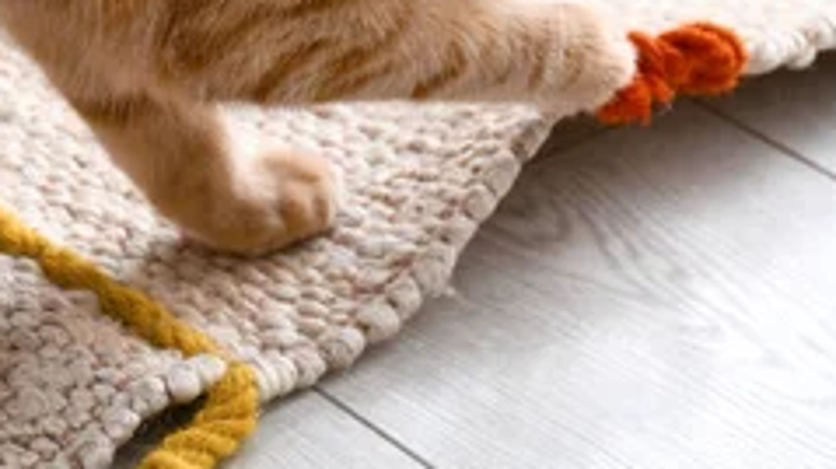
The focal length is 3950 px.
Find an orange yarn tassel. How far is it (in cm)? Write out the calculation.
Pixel: (676, 71)
Edges: (596, 117), (739, 40)
Size in the image = √((739 − 596)² + (117 − 40)²) = 162 px
Real size ≈ 5.2 cm
Distance from the camera = focal length × real size / size in the image = 3950 × 5.2 / 162 = 126.8 cm
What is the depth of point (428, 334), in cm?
121.0
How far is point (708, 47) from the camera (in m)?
1.253
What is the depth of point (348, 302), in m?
1.199
